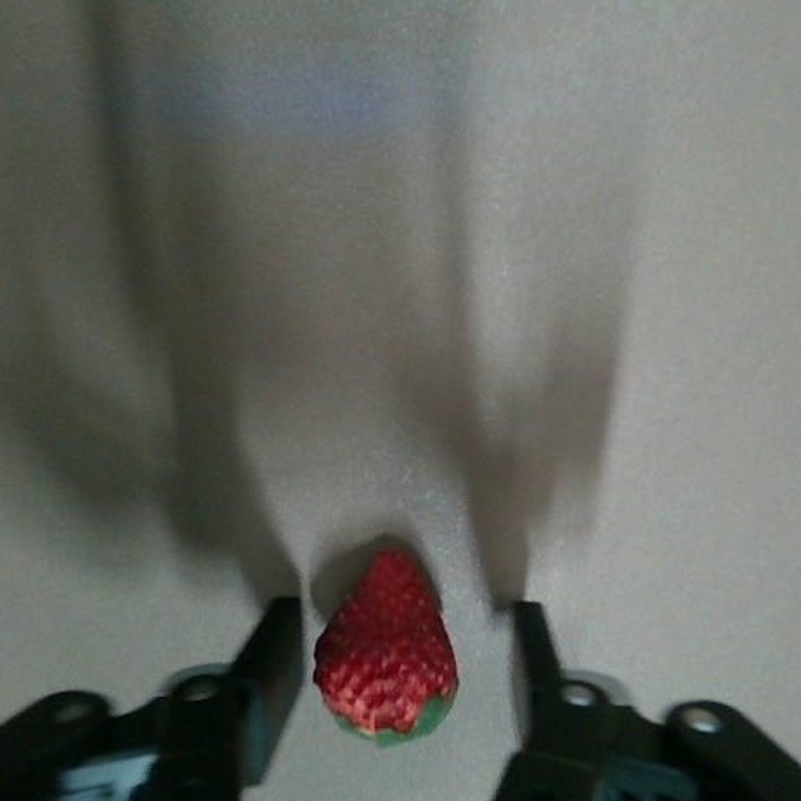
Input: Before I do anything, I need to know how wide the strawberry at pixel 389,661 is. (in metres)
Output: 0.031 metres
